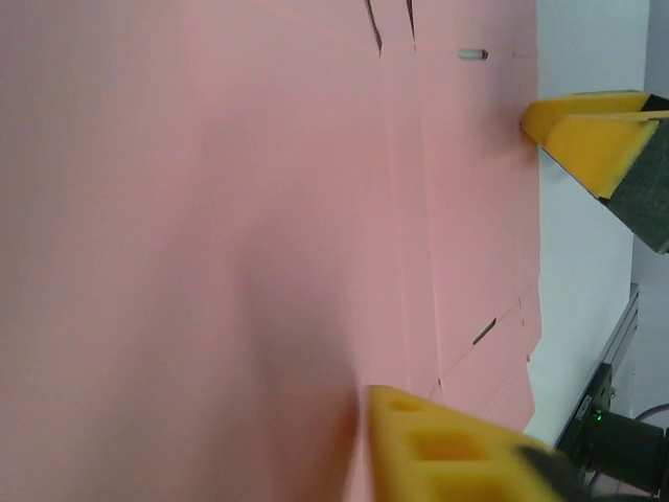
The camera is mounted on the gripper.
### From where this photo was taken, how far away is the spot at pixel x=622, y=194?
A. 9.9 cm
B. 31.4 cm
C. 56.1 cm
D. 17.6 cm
D. 17.6 cm

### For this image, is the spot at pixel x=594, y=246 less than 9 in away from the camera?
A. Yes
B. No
B. No

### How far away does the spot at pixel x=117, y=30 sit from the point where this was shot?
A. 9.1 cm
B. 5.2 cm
A. 9.1 cm

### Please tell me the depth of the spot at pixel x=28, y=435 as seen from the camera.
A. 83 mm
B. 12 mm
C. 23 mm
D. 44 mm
A. 83 mm

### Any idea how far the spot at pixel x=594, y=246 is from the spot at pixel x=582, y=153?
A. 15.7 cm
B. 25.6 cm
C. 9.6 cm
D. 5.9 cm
B. 25.6 cm

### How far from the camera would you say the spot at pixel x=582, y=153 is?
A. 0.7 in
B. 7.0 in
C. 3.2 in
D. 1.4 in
B. 7.0 in

